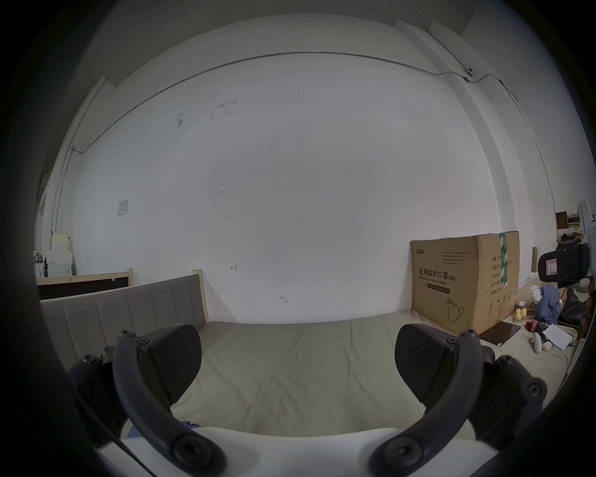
### Can you measure point (286, 185) to point (232, 222)?
A. 2.15 m
B. 0.99 m
C. 0.45 m
C.

### Which lies at the greater depth: point (286, 185) or point (330, 390)?
A. point (330, 390)
B. point (286, 185)
B.

### quick q: point (232, 222) under 0.5 m from the cam?
A. No
B. Yes
A.

### From where the camera stands, is point (266, 101) or point (150, 290) closer?
A. point (150, 290)
B. point (266, 101)
A.

